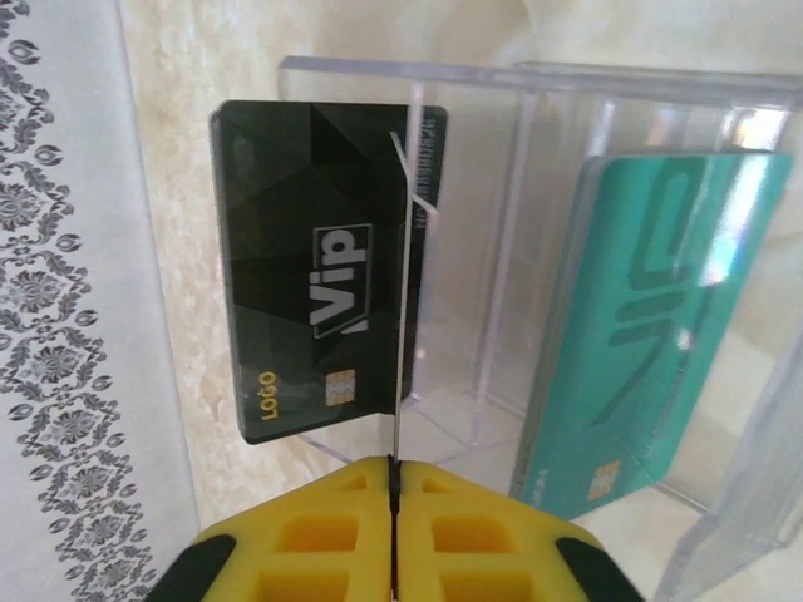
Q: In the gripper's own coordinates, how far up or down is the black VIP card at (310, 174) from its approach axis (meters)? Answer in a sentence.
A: The up/down move of the end effector in its own frame that lines it up with the black VIP card at (310, 174) is 0.050 m up.
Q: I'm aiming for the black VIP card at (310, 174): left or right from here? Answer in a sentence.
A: The lateral correction needed for the black VIP card at (310, 174) is to the left.
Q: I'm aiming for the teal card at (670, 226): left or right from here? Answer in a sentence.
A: The lateral correction needed for the teal card at (670, 226) is to the right.
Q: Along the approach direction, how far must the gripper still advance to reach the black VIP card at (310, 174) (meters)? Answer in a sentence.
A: The fingertips would draw level with the black VIP card at (310, 174) after a forward move of 0.041 m.
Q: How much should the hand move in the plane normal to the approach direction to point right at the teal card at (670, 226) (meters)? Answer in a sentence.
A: To center the teal card at (670, 226) on the tool axis, the gripper moves 0.048 m right and 0.046 m up.
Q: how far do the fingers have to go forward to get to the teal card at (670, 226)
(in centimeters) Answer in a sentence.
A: The forward distance from the fingertips along the gripper's axis to the teal card at (670, 226) is 1.5 cm.
